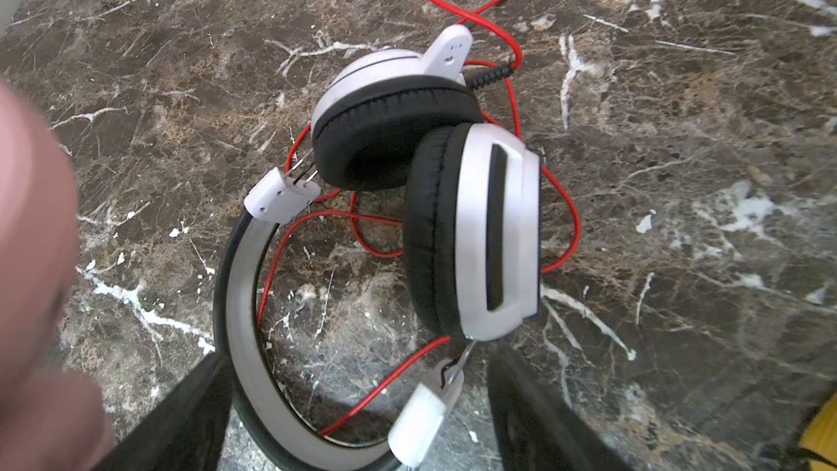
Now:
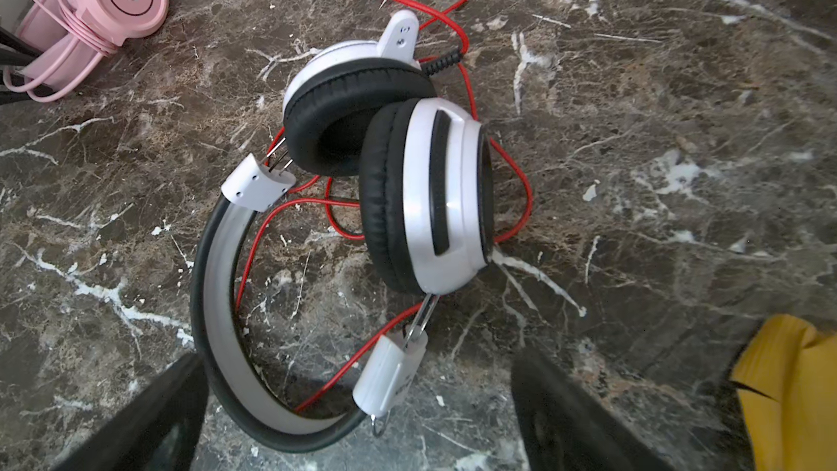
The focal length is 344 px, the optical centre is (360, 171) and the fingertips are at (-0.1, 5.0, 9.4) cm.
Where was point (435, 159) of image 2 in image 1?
[493, 205]
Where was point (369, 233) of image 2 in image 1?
[414, 280]
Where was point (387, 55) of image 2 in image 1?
[432, 72]
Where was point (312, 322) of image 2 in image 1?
[338, 342]
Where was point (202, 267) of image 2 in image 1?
[224, 282]
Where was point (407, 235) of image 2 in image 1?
[457, 287]
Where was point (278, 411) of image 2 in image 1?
[304, 437]
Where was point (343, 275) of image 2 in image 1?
[370, 295]
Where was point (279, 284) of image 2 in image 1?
[303, 299]
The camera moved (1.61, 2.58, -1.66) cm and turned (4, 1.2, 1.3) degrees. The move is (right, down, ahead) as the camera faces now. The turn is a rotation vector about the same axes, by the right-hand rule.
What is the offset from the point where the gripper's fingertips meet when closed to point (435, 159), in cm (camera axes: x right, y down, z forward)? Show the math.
In image 1: (493, 205)
Lens distortion: small
Corrected for the turn = (493, 205) rotated by (-4, -1.2, -1.3) degrees = (487, 226)
Disparity in y = 226 - 159 = 67 px
Pixels from centre = 226 - 171 = 55 px
Depth = (focal length * move down - pixels from centre * move ahead) / disparity = (344 * 2.58 - 55 * (-1.66)) / 67 = (887.52 - (-91.3)) / 67 = 978.82 / 67 = 14.6 cm
Right of the camera = (x - centre x) * depth / focal length = (435 - 360) * 14.6 / 344 = 3.2 cm
Down from the camera = (y - centre y) * depth / focal length = (159 - 171) * 14.6 / 344 = -0.5 cm
From the fingertips = (right, down, depth) - fingertips = (3.2, -0.5, 14.6) - (-0.1, 5.0, 9.4) = (3.3, -5.5, 5.2) cm
Would the fingertips close on that exact spot? no
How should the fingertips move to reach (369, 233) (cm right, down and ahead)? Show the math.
In image 1: (414, 280)
Lens distortion: small
Corrected for the turn = (414, 280) rotated by (-4, -1.2, -1.3) degrees = (411, 305)
Disparity in y = 305 - 233 = 72 px
Pixels from centre = 305 - 171 = 134 px
Depth = (focal length * move down - pixels from centre * move ahead) / disparity = (344 * 2.58 - 134 * (-1.66)) / 72 = (887.52 - (-222.44)) / 72 = 1109.96 / 72 = 15.4 cm
Right of the camera ≈ 0.4 cm
Down from the camera ≈ 2.6 cm
From the fingertips = (right, down, depth) - fingertips = (0.4, 2.6, 15.4) - (-0.1, 5.0, 9.4) = (0.5, -2.4, 6.0) cm
Would the fingertips close on that exact spot? no
